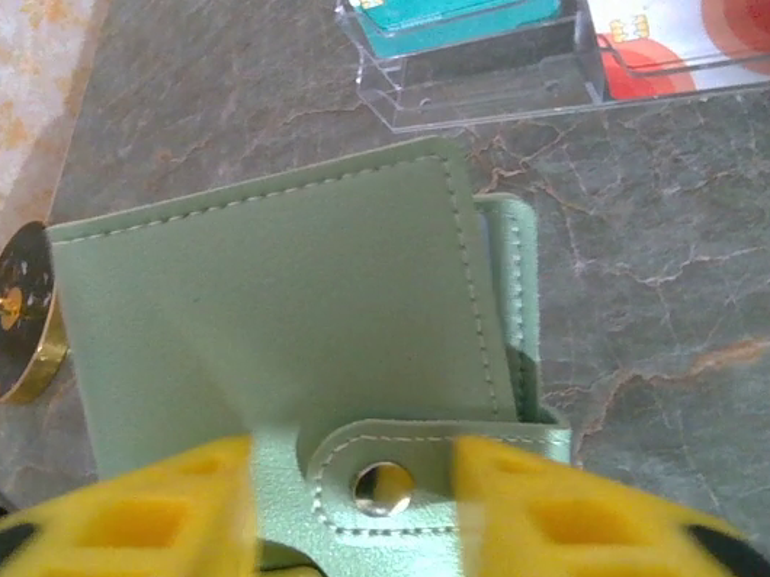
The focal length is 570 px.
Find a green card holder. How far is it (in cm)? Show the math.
Location: (331, 310)
Edge pixels: (93, 444), (536, 350)
Apparent size = √((536 − 93)² + (444 − 350)²) = 453 px
Real size ≈ 7.5 cm
Depth = focal length × real size / apparent size = 570 × 7.5 / 453 = 9.4 cm
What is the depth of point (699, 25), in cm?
17.7
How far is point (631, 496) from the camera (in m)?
0.070
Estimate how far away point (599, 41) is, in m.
0.197
